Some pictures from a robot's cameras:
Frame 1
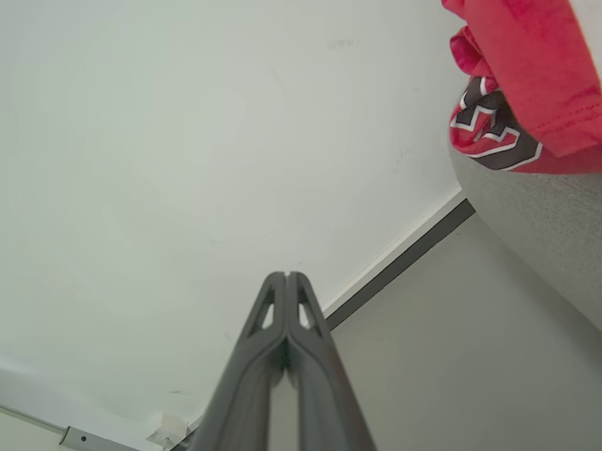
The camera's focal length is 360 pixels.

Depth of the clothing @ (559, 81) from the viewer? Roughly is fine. 0.16 m
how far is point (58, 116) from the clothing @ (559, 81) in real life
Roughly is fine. 0.68 m
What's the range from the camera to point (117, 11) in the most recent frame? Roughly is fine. 0.53 m
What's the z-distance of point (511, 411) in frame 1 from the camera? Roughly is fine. 0.46 m
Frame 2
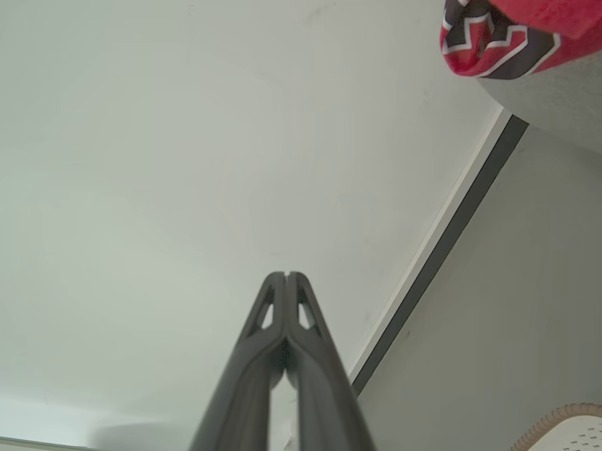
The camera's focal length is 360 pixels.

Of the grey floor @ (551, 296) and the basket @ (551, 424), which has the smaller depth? the basket
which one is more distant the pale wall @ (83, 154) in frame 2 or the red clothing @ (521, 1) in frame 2 the pale wall
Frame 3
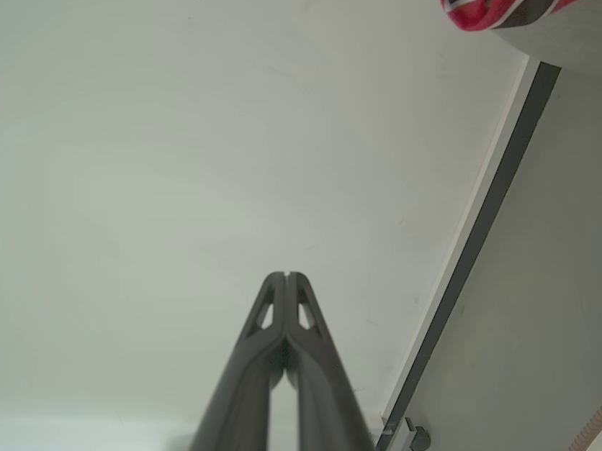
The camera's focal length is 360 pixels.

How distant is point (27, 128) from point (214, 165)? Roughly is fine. 0.31 m
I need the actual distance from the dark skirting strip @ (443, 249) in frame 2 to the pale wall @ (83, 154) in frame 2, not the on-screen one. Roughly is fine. 0.72 m
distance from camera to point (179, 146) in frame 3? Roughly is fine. 0.61 m
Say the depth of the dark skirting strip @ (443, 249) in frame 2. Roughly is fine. 0.76 m
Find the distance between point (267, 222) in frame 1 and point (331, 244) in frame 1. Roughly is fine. 0.14 m
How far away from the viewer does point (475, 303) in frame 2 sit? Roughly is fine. 0.67 m
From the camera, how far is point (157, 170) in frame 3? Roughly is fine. 0.63 m
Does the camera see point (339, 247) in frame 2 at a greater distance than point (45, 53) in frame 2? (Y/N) Y
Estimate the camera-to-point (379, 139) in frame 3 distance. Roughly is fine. 0.64 m
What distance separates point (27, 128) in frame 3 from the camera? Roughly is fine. 0.57 m
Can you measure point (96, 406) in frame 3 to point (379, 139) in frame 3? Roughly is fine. 1.01 m
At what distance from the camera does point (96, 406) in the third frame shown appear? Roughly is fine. 0.92 m
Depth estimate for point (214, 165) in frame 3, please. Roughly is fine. 0.63 m
